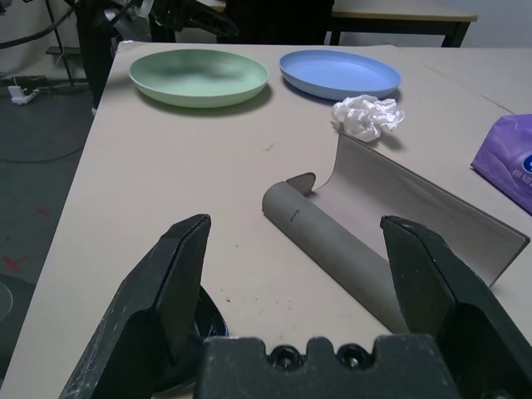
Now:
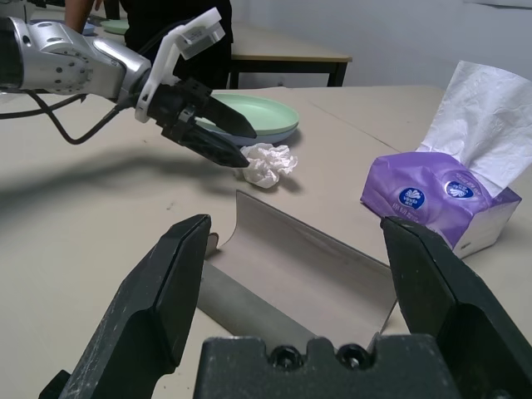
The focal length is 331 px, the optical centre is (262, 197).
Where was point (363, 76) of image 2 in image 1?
[487, 36]
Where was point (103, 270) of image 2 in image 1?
[207, 193]
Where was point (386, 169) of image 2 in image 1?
[512, 130]
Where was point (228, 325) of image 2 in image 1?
[318, 258]
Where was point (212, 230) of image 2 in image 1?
[308, 173]
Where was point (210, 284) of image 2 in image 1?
[306, 217]
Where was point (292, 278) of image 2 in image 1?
hidden
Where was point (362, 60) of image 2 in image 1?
[489, 21]
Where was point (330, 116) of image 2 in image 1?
[443, 78]
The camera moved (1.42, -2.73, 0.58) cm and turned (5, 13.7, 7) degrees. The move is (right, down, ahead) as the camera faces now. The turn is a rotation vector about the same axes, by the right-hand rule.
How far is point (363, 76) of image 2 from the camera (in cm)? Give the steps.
Same point in image 1: (487, 36)
Lens distortion: small
Without the rotation = (487, 36) rotated by (-5, -13.7, -7) degrees = (364, 68)
Parallax in y = 68 - 76 = -8 px, too small to triangulate
Estimated depth ≈ 186.5 cm
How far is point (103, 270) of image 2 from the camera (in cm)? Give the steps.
Same point in image 1: (207, 193)
Lens distortion: small
Without the rotation = (207, 193) rotated by (-5, -13.7, -7) degrees = (122, 235)
Parallax in y = 235 - 270 = -35 px
Pixels from centre = 235 - 197 = 38 px
Depth = (focal length · move down - pixels from centre · move ahead) / parallax = (331 · (-2.73) - 38 · 0.58) / (-35) = (-903.63 - 22.04) / (-35) = -925.67 / (-35) = 26.4 cm
